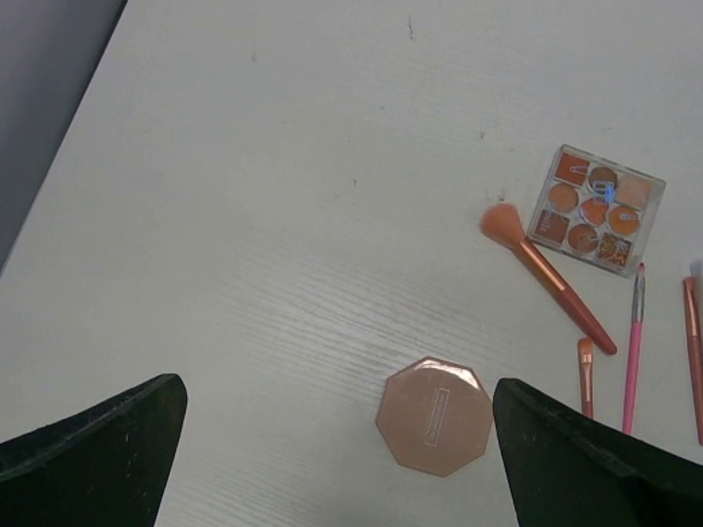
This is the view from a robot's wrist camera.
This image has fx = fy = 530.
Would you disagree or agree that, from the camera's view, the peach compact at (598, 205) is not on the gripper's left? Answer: agree
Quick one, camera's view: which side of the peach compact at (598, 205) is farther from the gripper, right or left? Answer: right
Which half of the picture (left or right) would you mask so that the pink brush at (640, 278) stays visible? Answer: left
